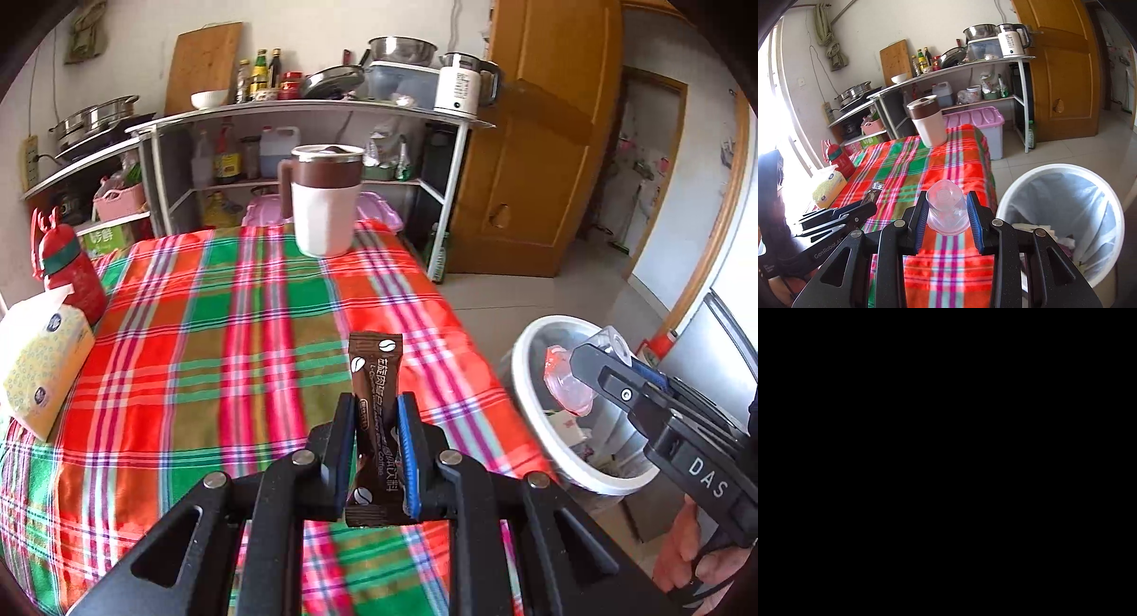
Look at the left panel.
Q: Estimate depth: the plaid tablecloth at pixel 213,341.
1: 24 cm 2: 104 cm 3: 50 cm
A: 1
Q: How far apart are point 184,445 and point 443,224 in real space, point to point?
1: 48 cm 2: 105 cm
A: 2
Q: How far into the scene is the brown coffee sachet at pixel 376,374, counting from the camera?
1: 12 cm 2: 6 cm 3: 5 cm 4: 9 cm
A: 1
Q: Point 184,445 vs point 443,224, which is nearer the lens?
1: point 184,445 2: point 443,224
A: 1
Q: How far away does the bin at pixel 530,408 sit from the point where this was shot?
1: 43 cm 2: 22 cm
A: 2
Q: Is it point 207,323 or point 381,348 that's closer to the camera?
1: point 381,348 2: point 207,323
A: 1
Q: Give me the depth of point 428,293.
1: 22 cm 2: 14 cm 3: 33 cm 4: 51 cm
A: 3
